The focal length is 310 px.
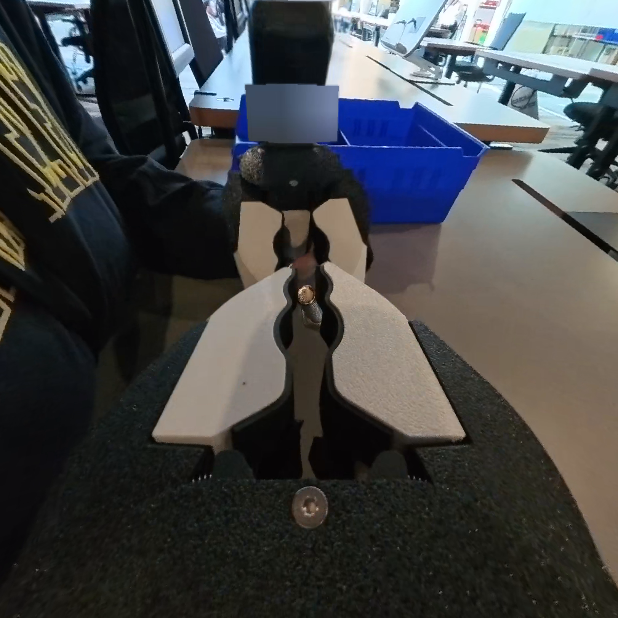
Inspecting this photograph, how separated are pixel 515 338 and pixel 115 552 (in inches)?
12.59

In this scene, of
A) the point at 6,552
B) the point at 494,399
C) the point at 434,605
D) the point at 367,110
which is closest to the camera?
the point at 434,605

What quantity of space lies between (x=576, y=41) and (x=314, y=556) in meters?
6.17

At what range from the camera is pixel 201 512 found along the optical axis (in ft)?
0.16

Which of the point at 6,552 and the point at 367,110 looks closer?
the point at 6,552

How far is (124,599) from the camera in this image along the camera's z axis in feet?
0.14

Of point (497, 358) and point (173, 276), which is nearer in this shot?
point (497, 358)

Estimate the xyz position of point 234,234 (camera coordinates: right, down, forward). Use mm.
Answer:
(-45, -46, 183)

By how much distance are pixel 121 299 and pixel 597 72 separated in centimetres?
244.3

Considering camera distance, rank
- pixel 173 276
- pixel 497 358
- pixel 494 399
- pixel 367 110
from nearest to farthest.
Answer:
1. pixel 494 399
2. pixel 497 358
3. pixel 173 276
4. pixel 367 110

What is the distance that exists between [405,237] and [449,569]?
382 millimetres

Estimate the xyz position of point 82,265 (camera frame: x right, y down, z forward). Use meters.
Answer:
(-0.140, -0.028, 0.189)

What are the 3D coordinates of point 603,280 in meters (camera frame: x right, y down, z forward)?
(0.337, -0.034, 0.350)

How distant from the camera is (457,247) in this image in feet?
1.24

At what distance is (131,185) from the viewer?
0.946 ft

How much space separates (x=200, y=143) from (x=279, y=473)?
0.59 metres

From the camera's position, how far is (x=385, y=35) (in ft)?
3.27

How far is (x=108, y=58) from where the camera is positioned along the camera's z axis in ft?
2.59

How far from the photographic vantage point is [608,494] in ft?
0.64

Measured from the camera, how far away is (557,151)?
8.546 feet

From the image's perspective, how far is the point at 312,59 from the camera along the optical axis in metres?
0.16

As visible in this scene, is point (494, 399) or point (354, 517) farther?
point (494, 399)

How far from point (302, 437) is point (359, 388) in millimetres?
151
